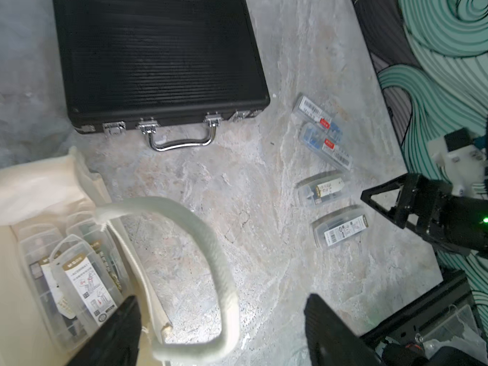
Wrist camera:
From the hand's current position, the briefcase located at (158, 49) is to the left.
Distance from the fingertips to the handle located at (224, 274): 3.4 cm.
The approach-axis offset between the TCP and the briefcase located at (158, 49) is 33.1 cm.
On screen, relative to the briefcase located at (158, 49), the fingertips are lower.
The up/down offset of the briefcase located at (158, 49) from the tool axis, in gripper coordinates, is 6.9 cm up.
